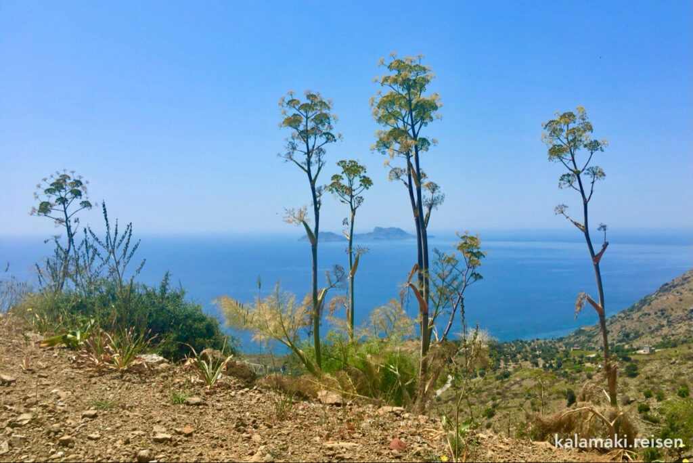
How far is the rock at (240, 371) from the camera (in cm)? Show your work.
Opposite edges: (226, 364), (256, 379)
Physical size ~ 37.2 cm
Apparent size = sqrt((256 - 226)**2 + (379 - 364)**2) = 34 px
Focal length ~ 440 px
Depth = focal length * physical size / apparent size = 440 * 37.2 / 34 = 481.4 cm
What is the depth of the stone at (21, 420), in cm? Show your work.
Opposite edges: (12, 426), (31, 413)
Physical size ~ 17.7 cm
Apparent size = sqrt((31 - 12)**2 + (426 - 413)**2) = 23 px
Depth = focal length * physical size / apparent size = 440 * 17.7 / 23 = 338.6 cm
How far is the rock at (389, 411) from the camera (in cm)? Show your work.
Opposite edges: (378, 410), (404, 411)
Physical size ~ 23.3 cm
Apparent size = sqrt((404 - 378)**2 + (411 - 410)**2) = 26 px
Depth = focal length * physical size / apparent size = 440 * 23.3 / 26 = 394.3 cm
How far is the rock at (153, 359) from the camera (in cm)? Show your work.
Opposite edges: (139, 360), (168, 360)
Physical size ~ 33.7 cm
Apparent size = 168 - 139 = 29 px
Depth = focal length * physical size / apparent size = 440 * 33.7 / 29 = 511.3 cm
